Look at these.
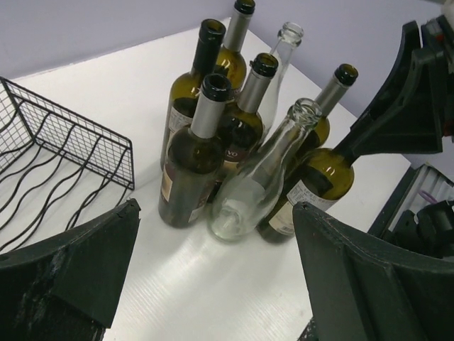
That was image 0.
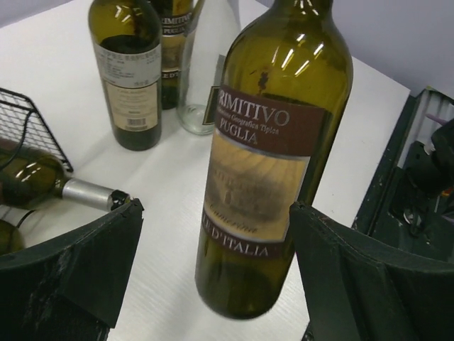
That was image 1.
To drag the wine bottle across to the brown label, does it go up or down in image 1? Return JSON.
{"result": "down"}
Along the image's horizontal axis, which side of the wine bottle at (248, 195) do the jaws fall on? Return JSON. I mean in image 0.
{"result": "left"}
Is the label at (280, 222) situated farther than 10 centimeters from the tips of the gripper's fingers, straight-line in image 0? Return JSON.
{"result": true}
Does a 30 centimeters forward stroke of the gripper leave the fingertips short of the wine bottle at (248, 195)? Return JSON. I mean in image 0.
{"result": false}
